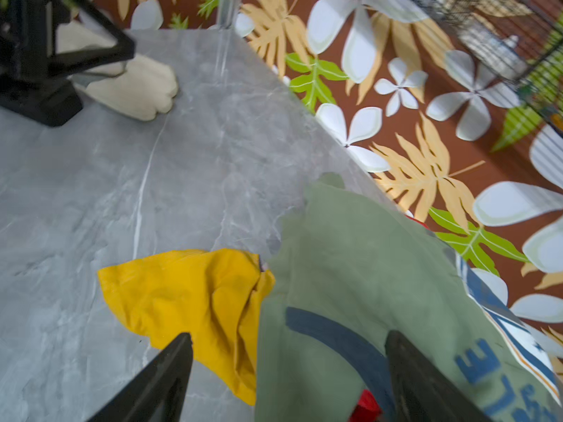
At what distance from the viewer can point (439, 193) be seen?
506 millimetres

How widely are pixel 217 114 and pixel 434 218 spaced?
1.690 ft

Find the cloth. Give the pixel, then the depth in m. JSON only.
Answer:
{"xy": [188, 292], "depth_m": 0.270}

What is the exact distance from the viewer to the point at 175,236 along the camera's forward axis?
0.32 meters

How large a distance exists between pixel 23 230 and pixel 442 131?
645mm

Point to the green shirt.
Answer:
(353, 273)

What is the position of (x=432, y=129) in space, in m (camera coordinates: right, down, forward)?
(0.303, -0.153, 0.464)

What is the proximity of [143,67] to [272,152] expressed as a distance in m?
0.27

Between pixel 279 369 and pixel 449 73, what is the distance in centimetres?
51.0

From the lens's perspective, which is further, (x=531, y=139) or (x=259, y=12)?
(x=259, y=12)

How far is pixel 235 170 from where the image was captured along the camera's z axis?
410 mm

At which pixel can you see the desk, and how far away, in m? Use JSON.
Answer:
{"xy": [60, 200], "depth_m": 0.288}

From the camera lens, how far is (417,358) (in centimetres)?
7.4

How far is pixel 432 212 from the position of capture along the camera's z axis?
1.738 feet

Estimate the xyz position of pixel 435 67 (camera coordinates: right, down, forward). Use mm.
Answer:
(281, -245, 422)

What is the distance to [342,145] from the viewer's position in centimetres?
61.2

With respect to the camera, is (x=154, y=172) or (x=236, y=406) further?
(x=154, y=172)

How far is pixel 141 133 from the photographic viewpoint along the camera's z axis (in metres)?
0.38

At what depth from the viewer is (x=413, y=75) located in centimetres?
44.8

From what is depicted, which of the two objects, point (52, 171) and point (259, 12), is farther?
point (259, 12)
